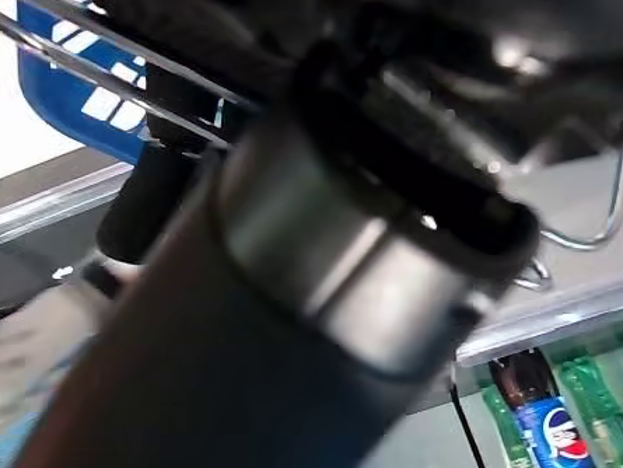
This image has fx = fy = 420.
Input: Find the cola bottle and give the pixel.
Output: (x=562, y=450)
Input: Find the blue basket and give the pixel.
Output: This photo doesn't show any blue basket.
